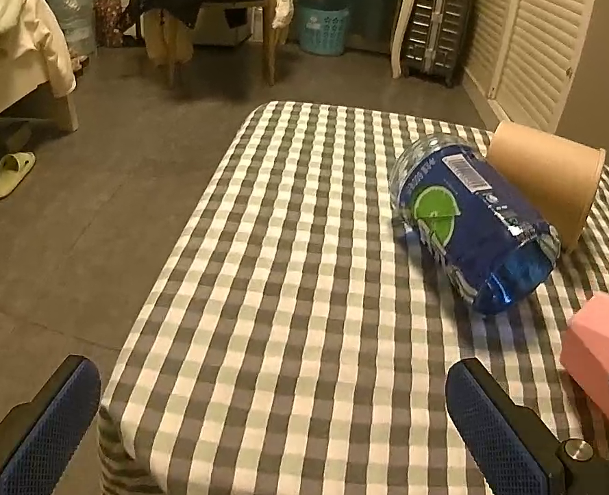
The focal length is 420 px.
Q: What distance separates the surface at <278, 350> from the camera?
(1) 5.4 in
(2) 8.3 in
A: (2)
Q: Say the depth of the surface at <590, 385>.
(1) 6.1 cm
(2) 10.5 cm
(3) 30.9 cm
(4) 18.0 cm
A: (4)
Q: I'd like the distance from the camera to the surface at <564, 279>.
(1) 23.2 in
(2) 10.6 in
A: (2)
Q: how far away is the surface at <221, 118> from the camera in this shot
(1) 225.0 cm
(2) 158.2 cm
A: (2)
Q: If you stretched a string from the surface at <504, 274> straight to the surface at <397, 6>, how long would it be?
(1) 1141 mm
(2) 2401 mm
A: (2)
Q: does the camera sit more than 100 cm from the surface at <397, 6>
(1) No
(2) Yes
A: (2)
